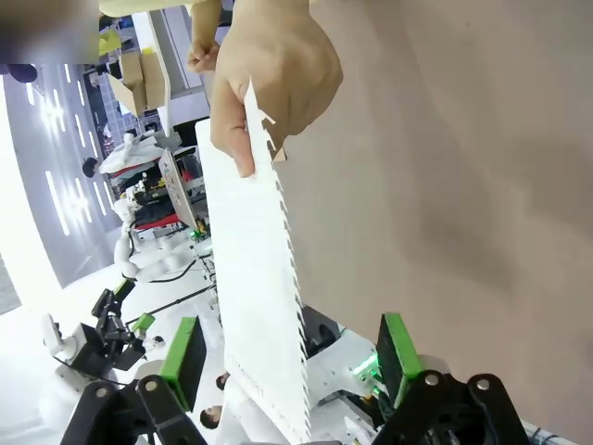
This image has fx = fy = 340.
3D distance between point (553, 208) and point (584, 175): 3.7 cm
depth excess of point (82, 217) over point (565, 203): 401.4 cm
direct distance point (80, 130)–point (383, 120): 520.9 cm
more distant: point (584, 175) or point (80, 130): point (80, 130)
